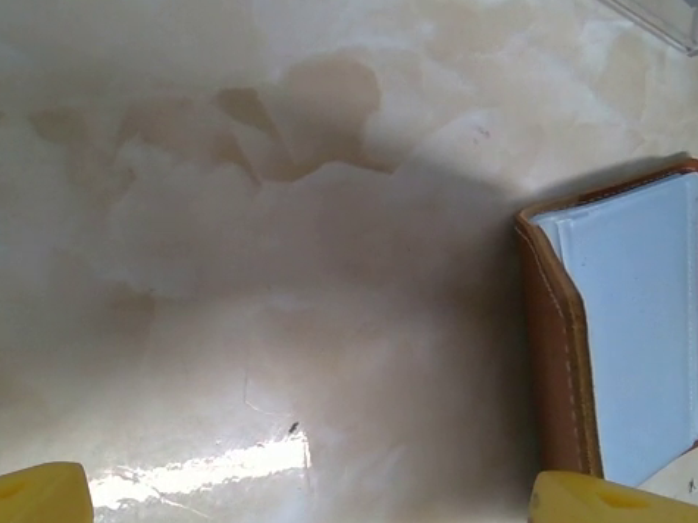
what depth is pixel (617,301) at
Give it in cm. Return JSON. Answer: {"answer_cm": 17.7}
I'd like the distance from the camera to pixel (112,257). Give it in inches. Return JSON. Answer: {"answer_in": 4.4}
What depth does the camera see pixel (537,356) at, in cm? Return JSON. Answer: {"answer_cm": 16.6}
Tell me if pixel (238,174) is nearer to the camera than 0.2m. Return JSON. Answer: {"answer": true}
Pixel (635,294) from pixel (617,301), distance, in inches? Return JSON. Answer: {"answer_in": 0.3}
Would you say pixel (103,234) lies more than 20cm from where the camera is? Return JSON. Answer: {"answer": false}
